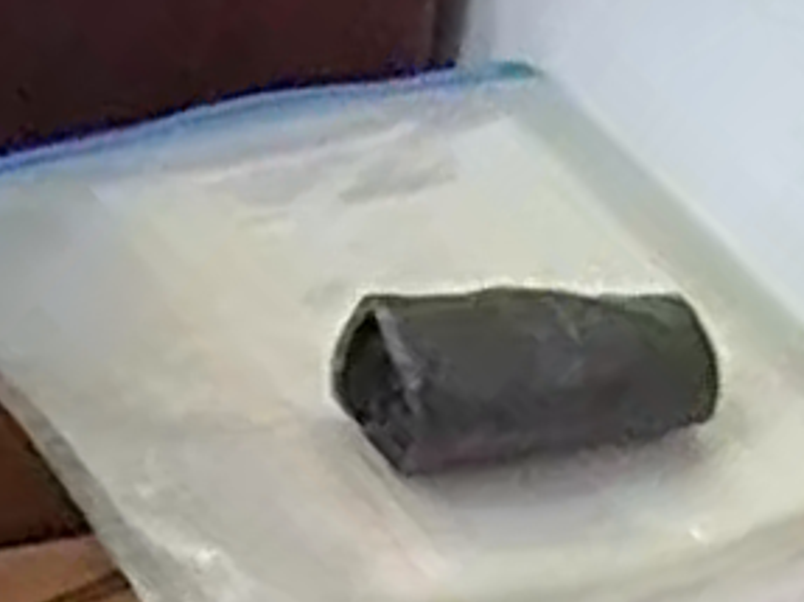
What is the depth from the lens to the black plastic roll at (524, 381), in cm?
58.7
